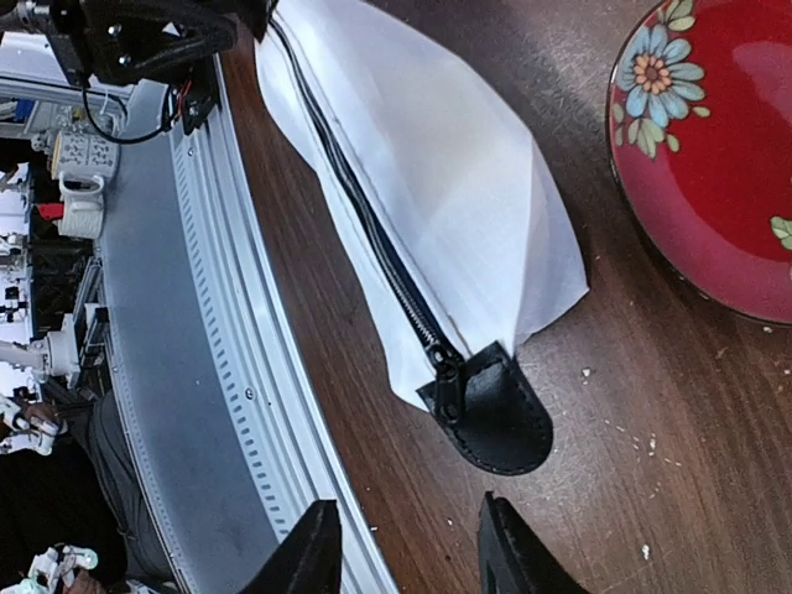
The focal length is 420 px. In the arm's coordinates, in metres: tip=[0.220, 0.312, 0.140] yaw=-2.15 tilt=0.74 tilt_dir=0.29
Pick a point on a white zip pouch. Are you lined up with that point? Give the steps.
White zip pouch: at (452, 222)
Where the gripper would land if it went straight down: (554, 408)
Gap right in the image ≈ -0.005 m
Gap up in the image ≈ 0.077 m
Image right, in the arm's axes = (cos(yaw), sin(yaw)) = (cos(-2.15), sin(-2.15)) = (-0.547, -0.837)
Image up, in the arm's axes = (-sin(yaw), cos(yaw)) = (0.837, -0.547)
Move = gap right · image right + gap up · image up = -0.005 · (-0.547, -0.837) + 0.077 · (0.837, -0.547) = (0.067, -0.038) m
Goal = tip + move = (0.220, 0.312) + (0.067, -0.038) = (0.287, 0.274) m
Length of the move = √(0.067² + (-0.038)²) = 0.077 m
Lined up (within 0.02 m)? 0.077 ≥ 0.02, so no
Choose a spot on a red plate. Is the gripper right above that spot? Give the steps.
Red plate: at (699, 99)
Where the gripper would land if it went straight down: (554, 408)
Gap right in the image ≈ 0.083 m
Gap up in the image ≈ 0.139 m
Image right, in the arm's axes = (cos(yaw), sin(yaw)) = (cos(-2.15), sin(-2.15)) = (-0.547, -0.837)
Image up, in the arm's axes = (-sin(yaw), cos(yaw)) = (0.837, -0.547)
Move = gap right · image right + gap up · image up = 0.083 · (-0.547, -0.837) + 0.139 · (0.837, -0.547) = (0.071, -0.146) m
Goal = tip + move = (0.220, 0.312) + (0.071, -0.146) = (0.291, 0.166) m
Length of the move = √(0.071² + (-0.146)²) = 0.162 m
Lined up (within 0.02 m)? 0.162 ≥ 0.02, so no
